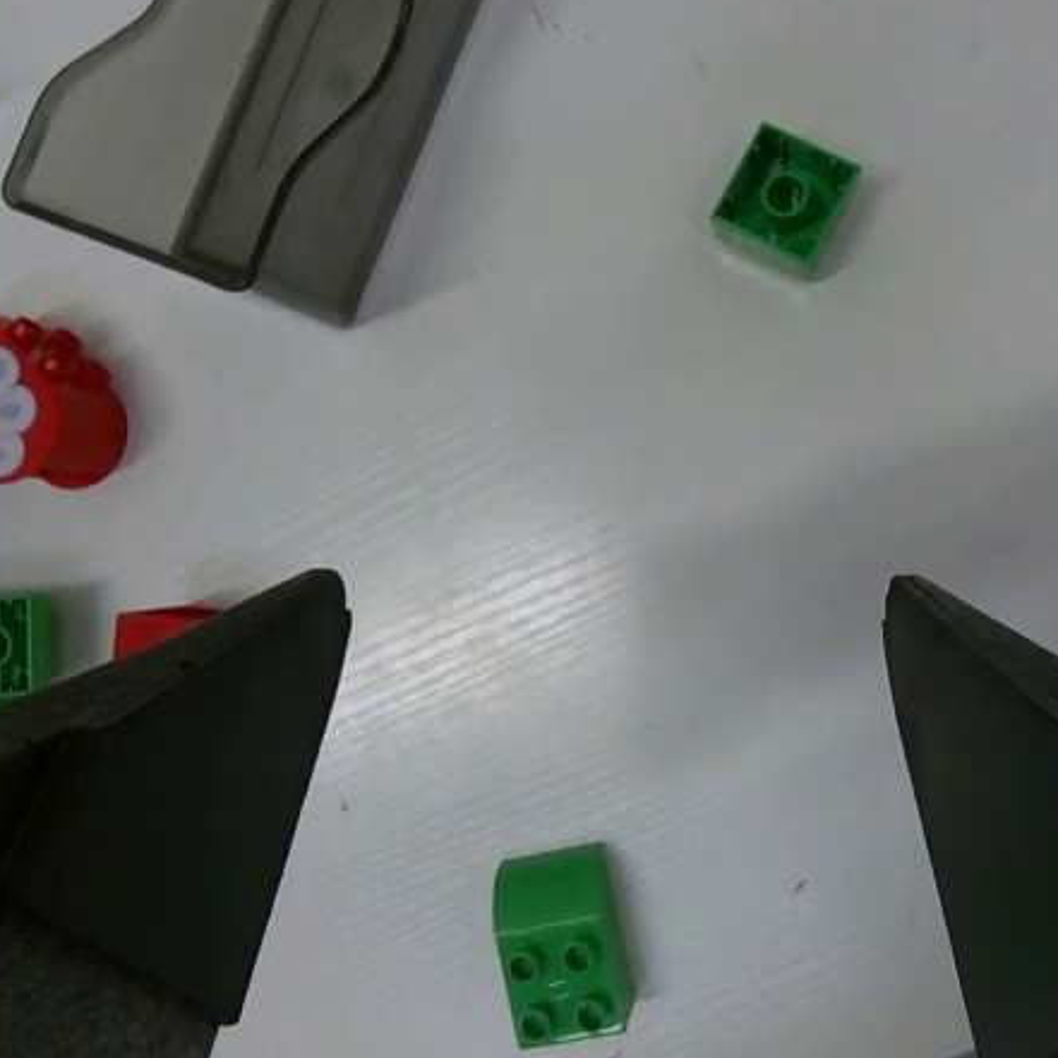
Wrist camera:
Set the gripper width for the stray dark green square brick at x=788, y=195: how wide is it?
The estimated width of the stray dark green square brick at x=788, y=195 is 3.2 cm.
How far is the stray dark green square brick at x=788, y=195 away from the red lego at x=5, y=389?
The 3D distance between the stray dark green square brick at x=788, y=195 and the red lego at x=5, y=389 comes to 24.3 cm.
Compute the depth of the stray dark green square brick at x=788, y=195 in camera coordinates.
In this image, the depth of the stray dark green square brick at x=788, y=195 is roughly 27.3 cm.
